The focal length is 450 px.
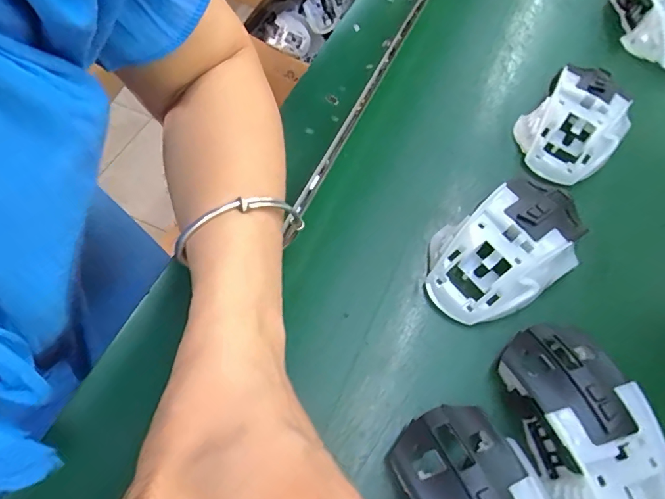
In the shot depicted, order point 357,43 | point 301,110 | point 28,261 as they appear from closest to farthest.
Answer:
point 28,261 → point 301,110 → point 357,43

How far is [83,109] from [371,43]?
0.257 meters

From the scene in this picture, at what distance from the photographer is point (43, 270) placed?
198 millimetres

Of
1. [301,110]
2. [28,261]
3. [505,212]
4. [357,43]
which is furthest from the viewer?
[357,43]

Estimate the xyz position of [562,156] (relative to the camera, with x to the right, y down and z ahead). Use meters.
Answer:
(0.162, -0.065, 0.317)

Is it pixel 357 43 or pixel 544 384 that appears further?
pixel 357 43

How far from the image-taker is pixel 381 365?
0.255 m

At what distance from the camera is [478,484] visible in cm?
19.7

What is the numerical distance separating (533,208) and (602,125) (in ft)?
0.322

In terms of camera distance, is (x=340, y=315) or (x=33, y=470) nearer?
(x=33, y=470)

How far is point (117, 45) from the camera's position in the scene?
21.4 cm

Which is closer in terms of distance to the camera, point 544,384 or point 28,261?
point 28,261

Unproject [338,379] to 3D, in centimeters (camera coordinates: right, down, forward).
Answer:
(0.3, 7.2, 25.0)

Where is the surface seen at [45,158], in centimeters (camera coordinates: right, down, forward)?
(-11.2, -3.6, 17.6)

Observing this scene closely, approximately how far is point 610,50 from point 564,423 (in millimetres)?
370

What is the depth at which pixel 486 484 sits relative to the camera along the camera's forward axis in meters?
0.197

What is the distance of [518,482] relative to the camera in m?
0.202

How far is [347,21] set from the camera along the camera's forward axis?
0.397 m

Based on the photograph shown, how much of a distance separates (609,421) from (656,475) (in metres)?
0.032

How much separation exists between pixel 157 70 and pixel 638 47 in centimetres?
38.8

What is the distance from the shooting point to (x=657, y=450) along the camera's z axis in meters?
0.210

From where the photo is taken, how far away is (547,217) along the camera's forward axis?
26.2 cm

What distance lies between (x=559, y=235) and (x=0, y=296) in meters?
0.281
